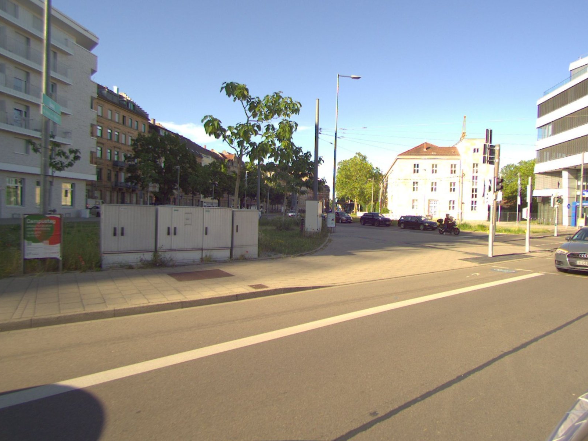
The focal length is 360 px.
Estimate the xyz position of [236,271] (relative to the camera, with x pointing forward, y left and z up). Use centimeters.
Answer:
(848, 132, -114)

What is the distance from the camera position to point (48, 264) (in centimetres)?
770

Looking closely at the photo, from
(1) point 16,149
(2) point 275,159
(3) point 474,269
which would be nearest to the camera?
(3) point 474,269

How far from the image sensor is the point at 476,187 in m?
70.5

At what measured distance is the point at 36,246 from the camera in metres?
7.45

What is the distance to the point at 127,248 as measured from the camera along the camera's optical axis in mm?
8544

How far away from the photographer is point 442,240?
64.7ft

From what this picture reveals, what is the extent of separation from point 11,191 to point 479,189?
71.7 meters

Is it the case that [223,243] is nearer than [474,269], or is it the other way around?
[223,243]

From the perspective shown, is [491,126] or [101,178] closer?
[491,126]

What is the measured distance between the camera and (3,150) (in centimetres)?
2907

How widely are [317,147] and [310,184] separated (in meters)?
5.06

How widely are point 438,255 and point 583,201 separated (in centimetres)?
4170

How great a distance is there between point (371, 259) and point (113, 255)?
7267mm

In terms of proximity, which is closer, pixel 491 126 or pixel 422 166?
pixel 491 126

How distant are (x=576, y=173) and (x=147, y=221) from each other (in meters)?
63.6

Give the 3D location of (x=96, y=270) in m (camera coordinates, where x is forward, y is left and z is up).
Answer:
(7.83, 4.20, -1.02)

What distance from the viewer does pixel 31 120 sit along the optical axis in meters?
31.2

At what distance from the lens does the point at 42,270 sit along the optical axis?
7.54m

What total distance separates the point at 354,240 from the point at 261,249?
6618mm

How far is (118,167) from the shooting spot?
66.3 m

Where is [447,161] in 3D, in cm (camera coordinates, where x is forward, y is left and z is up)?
(7251, -3066, 1144)

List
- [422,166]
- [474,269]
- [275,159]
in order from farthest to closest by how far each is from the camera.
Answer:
[422,166] > [275,159] > [474,269]
